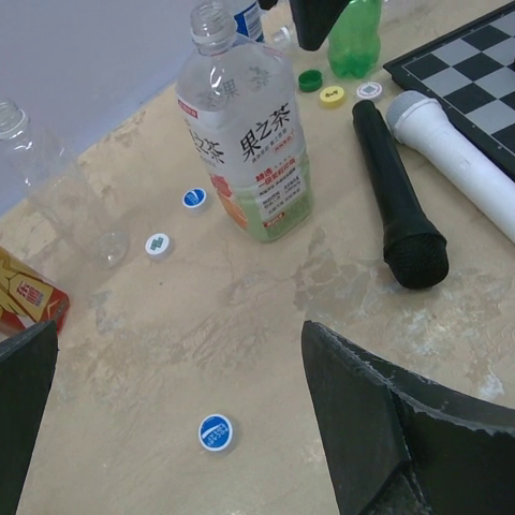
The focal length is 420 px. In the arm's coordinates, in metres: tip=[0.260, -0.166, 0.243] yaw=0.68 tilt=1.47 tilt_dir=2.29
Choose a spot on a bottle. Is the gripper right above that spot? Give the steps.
Bottle: at (235, 83)
Going straight down, the gripper lands at: (284, 453)
Offset right in the image ≈ 0.021 m (as if seen from straight overhead; perspective puts the point's pixel left of the landing spot)
Offset up in the image ≈ 0.212 m
Image right, in the arm's axes = (cos(yaw), sin(yaw)) = (cos(0.68), sin(0.68)) = (0.778, 0.629)
Image up, in the arm's axes = (-sin(yaw), cos(yaw)) = (-0.629, 0.778)
Move = offset right × image right + offset up × image up = 0.021 × (0.778, 0.629) + 0.212 × (-0.629, 0.778) = (-0.117, 0.178) m
Goal = tip + move = (0.260, -0.166) + (-0.117, 0.178) = (0.143, 0.012) m
Length of the move = √((-0.117)² + 0.178²) = 0.213 m
Lined up (within 0.02 m)? 0.213 ≥ 0.02, so no
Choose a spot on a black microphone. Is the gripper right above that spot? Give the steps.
Black microphone: at (414, 249)
Going straight down, the gripper lands at: (284, 453)
Offset right in the image ≈ 0.128 m
Offset up in the image ≈ 0.134 m
Image right, in the arm's axes = (cos(yaw), sin(yaw)) = (cos(0.68), sin(0.68)) = (0.778, 0.629)
Image up, in the arm's axes = (-sin(yaw), cos(yaw)) = (-0.629, 0.778)
Move = offset right × image right + offset up × image up = 0.128 × (0.778, 0.629) + 0.134 × (-0.629, 0.778) = (0.015, 0.185) m
Goal = tip + move = (0.260, -0.166) + (0.015, 0.185) = (0.275, 0.019) m
Length of the move = √(0.015² + 0.185²) = 0.186 m
Lined up (within 0.02 m)? 0.186 ≥ 0.02, so no
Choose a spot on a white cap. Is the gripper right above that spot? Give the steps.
White cap: at (159, 246)
Going straight down, the gripper lands at: (284, 453)
Offset right in the image ≈ -0.111 m
Offset up in the image ≈ 0.218 m
Image right, in the arm's axes = (cos(yaw), sin(yaw)) = (cos(0.68), sin(0.68)) = (0.778, 0.629)
Image up, in the arm's axes = (-sin(yaw), cos(yaw)) = (-0.629, 0.778)
Move = offset right × image right + offset up × image up = -0.111 × (0.778, 0.629) + 0.218 × (-0.629, 0.778) = (-0.223, 0.100) m
Goal = tip + move = (0.260, -0.166) + (-0.223, 0.100) = (0.037, -0.066) m
Length of the move = √((-0.223)² + 0.100²) = 0.244 m
Lined up (within 0.02 m)? 0.244 ≥ 0.02, so no
